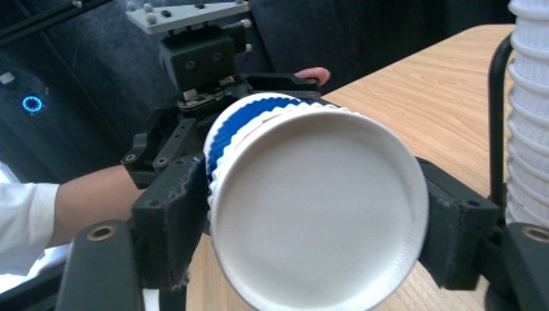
Range to the point at (313,198) (centimeters)?
7.2
Range to the point at (500,29) (centimeters)?
48.0
Range to the point at (246,79) (centimeters)?
20.2
Range to the point at (313,121) (centimeters)?
6.7
Range to the point at (93,144) (centimeters)?
111.0
Range to the point at (55,178) (centimeters)?
113.2
